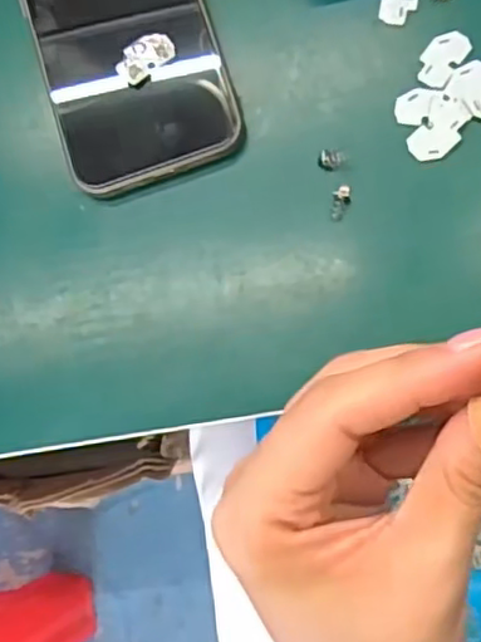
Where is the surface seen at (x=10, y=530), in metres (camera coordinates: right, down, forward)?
(-0.313, 0.286, 1.078)

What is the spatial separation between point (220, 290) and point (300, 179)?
2.33 inches

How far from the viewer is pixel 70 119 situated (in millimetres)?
342

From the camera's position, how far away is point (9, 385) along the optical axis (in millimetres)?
338

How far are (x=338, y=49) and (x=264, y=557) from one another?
9.04 inches

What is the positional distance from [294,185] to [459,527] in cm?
18.1

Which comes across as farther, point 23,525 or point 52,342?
point 23,525

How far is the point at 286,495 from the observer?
0.620 feet

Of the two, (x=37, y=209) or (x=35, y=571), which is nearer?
(x=37, y=209)

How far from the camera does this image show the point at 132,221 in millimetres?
338

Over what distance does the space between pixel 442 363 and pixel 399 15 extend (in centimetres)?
21.0

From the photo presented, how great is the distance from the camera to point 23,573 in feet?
3.470

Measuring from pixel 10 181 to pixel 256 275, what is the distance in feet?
0.402

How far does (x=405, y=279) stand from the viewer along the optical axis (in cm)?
31.6

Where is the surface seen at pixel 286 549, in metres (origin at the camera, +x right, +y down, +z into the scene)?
(0.012, 0.057, 0.193)

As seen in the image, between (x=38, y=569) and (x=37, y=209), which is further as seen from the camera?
(x=38, y=569)

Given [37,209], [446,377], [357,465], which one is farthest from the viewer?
[37,209]

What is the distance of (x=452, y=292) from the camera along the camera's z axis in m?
0.313

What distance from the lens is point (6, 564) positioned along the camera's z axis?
1.060m

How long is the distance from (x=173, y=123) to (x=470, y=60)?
0.131 meters

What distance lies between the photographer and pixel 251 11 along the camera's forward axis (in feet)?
1.125

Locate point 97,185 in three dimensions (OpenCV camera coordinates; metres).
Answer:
(-0.063, -0.060, 0.339)

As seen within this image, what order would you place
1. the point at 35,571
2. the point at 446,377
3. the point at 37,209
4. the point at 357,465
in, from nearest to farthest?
the point at 446,377 → the point at 357,465 → the point at 37,209 → the point at 35,571
